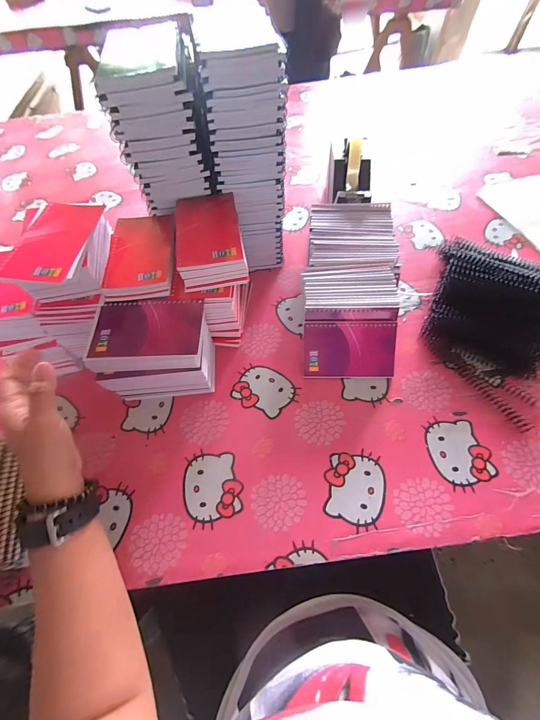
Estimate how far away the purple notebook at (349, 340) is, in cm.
40.4
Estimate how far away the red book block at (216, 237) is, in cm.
37.2
